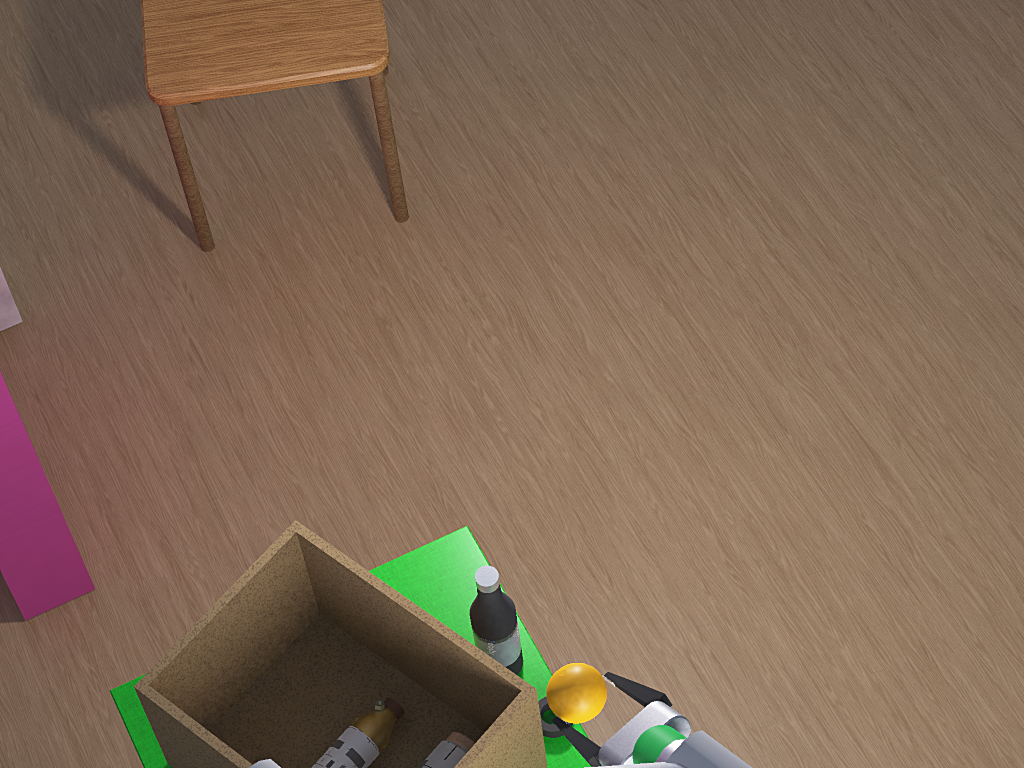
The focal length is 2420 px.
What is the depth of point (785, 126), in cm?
475.8
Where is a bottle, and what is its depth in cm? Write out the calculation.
Position in the image: (495, 621)
Edges: (471, 625), (516, 617)
Size in pixels = √((516 − 471)² + (625 − 617)²) = 46 px
Real size ≈ 5.9 cm
Depth = focal length × real size ÷ size in pixels = 2420 × 5.9 ÷ 46 = 310.4 cm
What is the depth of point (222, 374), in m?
4.52
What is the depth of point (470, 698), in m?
3.11
